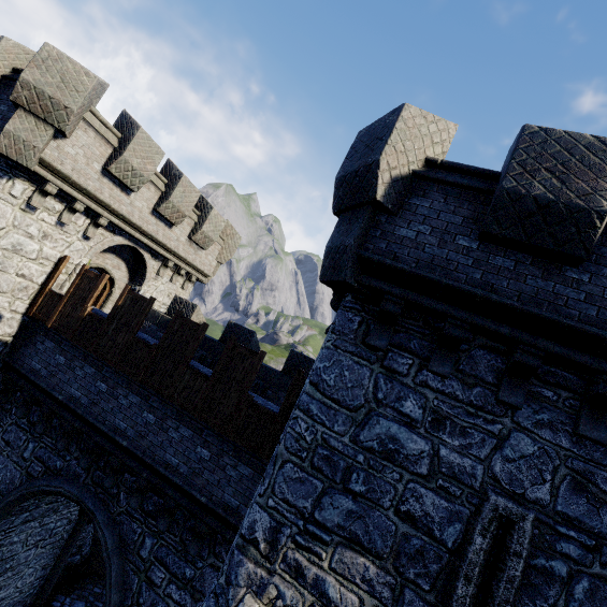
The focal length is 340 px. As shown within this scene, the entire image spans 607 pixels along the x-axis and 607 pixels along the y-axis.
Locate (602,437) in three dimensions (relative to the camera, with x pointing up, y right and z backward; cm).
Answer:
(-173, 388, -455)

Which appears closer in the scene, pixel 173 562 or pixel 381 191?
pixel 381 191

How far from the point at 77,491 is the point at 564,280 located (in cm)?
1223

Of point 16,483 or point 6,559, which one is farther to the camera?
point 6,559

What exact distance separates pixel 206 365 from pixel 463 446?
404 inches

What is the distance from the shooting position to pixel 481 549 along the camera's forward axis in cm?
461

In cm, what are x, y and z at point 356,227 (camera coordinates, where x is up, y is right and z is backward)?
(130, 89, -576)

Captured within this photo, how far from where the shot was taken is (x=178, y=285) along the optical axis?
17233 mm

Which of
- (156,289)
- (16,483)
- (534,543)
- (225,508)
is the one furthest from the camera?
(156,289)

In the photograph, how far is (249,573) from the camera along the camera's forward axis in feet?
17.3

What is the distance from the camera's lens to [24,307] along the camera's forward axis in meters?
11.1

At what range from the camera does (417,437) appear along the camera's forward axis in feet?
17.1

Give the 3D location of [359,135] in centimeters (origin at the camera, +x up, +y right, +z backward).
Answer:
(332, 111, -666)

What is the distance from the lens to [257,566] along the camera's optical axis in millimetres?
5278

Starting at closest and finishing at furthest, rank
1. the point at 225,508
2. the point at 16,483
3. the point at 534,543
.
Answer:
the point at 534,543
the point at 225,508
the point at 16,483

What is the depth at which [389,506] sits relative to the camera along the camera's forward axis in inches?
200

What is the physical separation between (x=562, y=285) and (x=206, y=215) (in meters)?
14.2

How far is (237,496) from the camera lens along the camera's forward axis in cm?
829

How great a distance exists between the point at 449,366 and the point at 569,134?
3780 mm

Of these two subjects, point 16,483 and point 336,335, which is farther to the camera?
point 16,483

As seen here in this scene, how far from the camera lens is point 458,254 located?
17.4ft

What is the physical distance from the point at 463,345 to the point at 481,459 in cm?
161

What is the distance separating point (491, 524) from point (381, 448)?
161 centimetres
